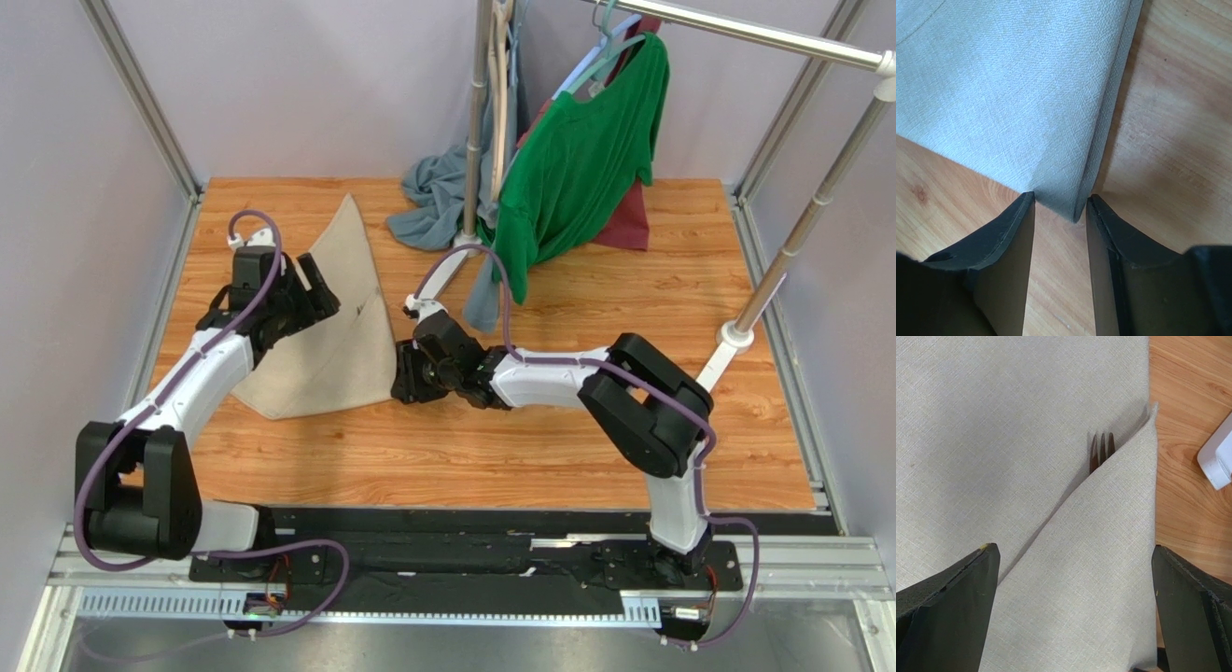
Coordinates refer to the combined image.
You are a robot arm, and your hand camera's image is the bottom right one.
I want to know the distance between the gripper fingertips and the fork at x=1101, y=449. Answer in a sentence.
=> It's 14.0 centimeters.
